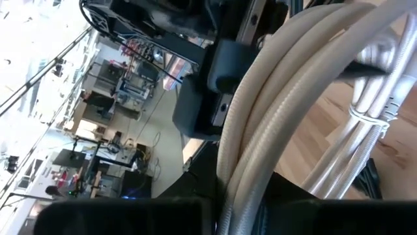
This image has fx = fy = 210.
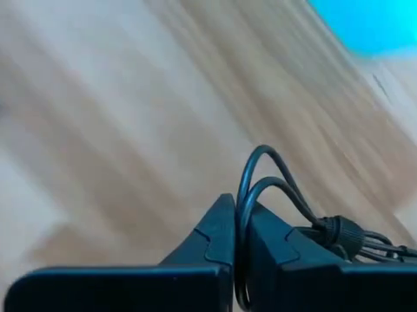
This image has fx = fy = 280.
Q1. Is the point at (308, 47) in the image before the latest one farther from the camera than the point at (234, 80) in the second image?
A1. no

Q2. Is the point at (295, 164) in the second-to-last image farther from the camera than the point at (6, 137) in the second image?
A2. yes

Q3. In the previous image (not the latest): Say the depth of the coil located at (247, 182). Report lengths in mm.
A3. 63

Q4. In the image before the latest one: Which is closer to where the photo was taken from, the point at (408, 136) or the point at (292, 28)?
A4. point at (292, 28)

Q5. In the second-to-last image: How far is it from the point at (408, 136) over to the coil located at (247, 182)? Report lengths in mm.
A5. 317

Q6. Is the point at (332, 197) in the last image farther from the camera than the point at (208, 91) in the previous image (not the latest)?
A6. yes

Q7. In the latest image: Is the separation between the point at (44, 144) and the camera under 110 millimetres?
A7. no

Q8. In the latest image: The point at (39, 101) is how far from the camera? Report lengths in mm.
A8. 146

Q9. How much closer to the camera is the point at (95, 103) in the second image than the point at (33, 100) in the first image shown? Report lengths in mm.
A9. 3809

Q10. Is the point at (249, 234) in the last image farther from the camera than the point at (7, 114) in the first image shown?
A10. no

